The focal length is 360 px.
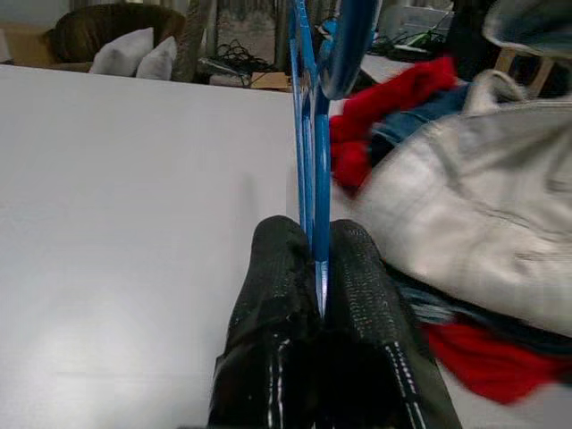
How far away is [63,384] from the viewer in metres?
0.177

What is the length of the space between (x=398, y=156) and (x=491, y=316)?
104 millimetres

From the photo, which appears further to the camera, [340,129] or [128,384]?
[340,129]

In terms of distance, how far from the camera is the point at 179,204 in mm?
319

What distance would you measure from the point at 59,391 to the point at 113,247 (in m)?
0.108

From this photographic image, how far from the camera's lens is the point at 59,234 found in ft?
0.879

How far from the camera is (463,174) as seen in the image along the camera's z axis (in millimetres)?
228

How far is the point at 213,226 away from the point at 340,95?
238 millimetres

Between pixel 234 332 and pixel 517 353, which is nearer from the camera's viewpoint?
pixel 234 332

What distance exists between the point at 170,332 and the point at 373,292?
174mm

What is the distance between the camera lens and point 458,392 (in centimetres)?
19.3

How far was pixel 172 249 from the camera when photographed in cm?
26.6

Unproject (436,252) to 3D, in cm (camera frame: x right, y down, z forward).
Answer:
(8.6, 2.4, 20.4)

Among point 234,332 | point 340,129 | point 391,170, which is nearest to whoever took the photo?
point 234,332

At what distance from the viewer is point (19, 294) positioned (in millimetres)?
219

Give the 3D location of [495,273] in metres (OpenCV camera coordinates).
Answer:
(0.110, 0.033, 0.187)

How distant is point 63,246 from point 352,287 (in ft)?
0.840

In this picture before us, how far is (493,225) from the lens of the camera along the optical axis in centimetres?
21.3

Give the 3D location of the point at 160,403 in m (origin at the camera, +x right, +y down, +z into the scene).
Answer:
(-0.059, 0.093, 0.175)

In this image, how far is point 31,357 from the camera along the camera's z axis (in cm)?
18.7

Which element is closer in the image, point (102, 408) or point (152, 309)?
point (102, 408)

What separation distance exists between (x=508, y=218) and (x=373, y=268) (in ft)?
0.630

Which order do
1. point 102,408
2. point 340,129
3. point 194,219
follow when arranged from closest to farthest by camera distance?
point 102,408 < point 194,219 < point 340,129
